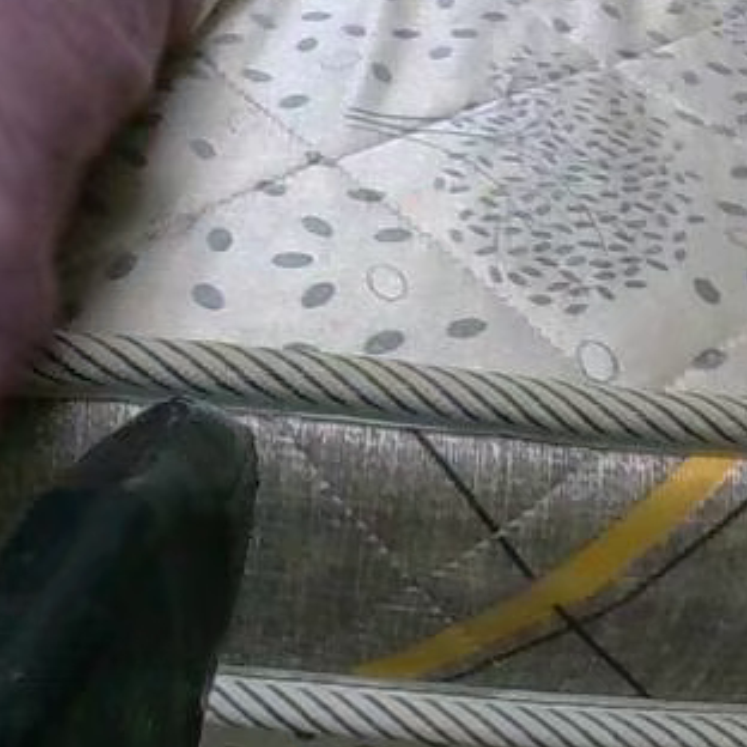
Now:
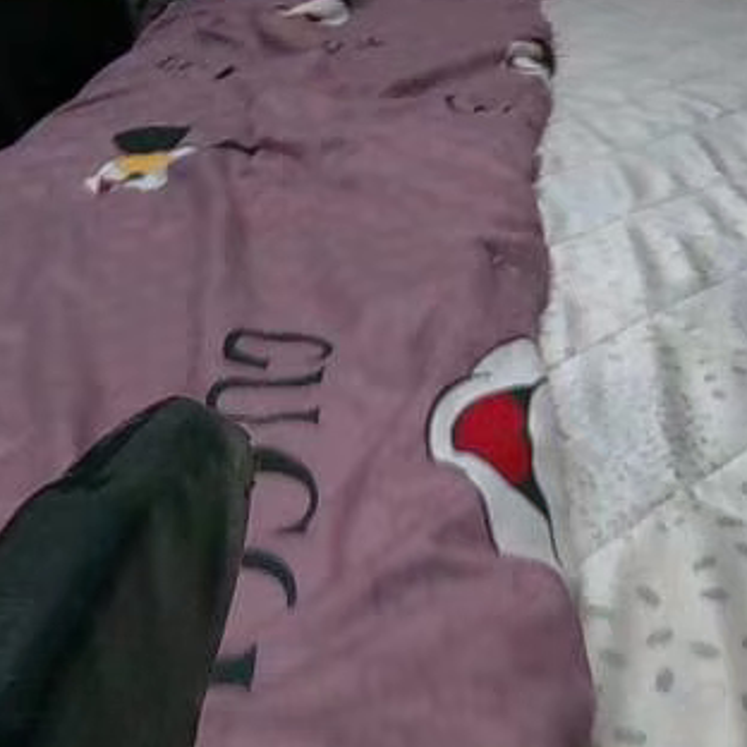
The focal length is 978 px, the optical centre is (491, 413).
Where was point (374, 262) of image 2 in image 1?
out of view
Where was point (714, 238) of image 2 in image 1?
out of view
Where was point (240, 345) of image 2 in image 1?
out of view
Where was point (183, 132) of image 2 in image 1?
out of view
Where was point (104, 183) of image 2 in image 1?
out of view
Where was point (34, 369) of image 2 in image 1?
out of view
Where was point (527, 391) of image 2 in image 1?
out of view
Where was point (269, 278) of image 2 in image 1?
out of view
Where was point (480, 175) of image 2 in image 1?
out of view
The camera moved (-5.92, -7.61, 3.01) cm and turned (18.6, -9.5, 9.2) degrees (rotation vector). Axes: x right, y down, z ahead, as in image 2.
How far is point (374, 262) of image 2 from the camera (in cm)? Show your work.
Same point in image 1: out of view, so can't triangulate
Depth ≈ 45.3 cm
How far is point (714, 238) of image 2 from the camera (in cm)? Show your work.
Same point in image 1: out of view, so can't triangulate
Depth ≈ 52.9 cm
